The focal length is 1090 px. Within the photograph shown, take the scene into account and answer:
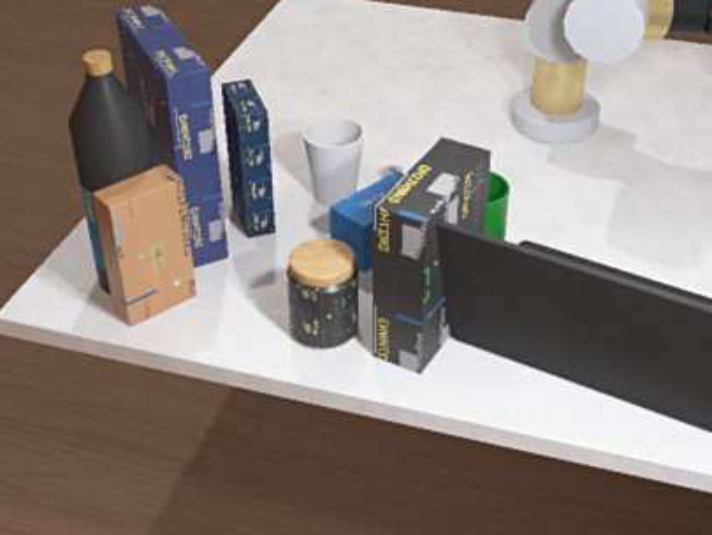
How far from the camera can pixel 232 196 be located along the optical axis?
151.5cm

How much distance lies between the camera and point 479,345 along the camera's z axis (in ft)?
4.209

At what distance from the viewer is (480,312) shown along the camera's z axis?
1.228 meters

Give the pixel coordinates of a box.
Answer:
(178, 120)

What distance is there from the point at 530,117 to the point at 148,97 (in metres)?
0.599

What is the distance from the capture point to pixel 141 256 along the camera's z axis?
1.281 meters

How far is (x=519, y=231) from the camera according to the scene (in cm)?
147.4

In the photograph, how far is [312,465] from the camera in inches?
76.88

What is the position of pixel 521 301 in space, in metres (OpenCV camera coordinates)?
(0.178, 0.037, 1.174)

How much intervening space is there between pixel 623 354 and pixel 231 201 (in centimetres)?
62.7

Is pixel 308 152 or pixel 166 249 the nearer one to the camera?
pixel 166 249

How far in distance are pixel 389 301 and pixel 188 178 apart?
30.7cm

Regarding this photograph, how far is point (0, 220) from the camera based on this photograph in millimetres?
2559

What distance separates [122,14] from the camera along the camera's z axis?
1.382 meters

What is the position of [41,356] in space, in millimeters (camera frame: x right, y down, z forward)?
(-625, 176, 2188)

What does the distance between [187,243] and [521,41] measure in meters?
0.872
